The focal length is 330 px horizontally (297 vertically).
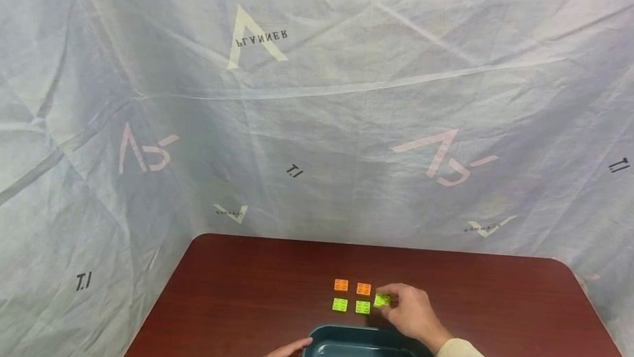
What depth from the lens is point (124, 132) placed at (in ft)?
1.998

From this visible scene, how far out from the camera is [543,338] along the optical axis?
66.5cm

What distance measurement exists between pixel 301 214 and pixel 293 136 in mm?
264

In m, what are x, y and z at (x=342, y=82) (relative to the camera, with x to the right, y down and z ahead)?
(0.039, -0.165, 0.519)

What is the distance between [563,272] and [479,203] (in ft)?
1.137

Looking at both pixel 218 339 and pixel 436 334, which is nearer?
pixel 436 334

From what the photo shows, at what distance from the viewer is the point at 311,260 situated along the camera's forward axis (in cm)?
88.2

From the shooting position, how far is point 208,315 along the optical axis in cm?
74.6

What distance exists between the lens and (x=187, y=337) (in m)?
0.697

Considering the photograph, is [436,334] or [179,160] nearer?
[436,334]

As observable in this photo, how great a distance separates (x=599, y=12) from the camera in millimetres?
441

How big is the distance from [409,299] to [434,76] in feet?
1.334

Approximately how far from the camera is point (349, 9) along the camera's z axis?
17.61 inches

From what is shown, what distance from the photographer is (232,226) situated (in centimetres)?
90.0

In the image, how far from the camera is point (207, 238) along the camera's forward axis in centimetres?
94.9

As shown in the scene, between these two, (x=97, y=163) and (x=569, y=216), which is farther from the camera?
(x=569, y=216)

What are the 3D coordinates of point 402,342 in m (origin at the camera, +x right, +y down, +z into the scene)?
(0.175, 0.371, 0.648)

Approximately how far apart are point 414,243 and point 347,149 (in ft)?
1.287

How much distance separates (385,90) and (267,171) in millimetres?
298

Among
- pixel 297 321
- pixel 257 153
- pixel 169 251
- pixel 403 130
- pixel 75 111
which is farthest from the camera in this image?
pixel 169 251

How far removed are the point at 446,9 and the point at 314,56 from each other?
187mm

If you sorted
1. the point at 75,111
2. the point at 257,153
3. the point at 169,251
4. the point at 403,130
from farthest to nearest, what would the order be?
the point at 169,251, the point at 257,153, the point at 403,130, the point at 75,111

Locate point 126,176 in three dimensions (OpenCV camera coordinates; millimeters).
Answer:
(-348, -5, 601)
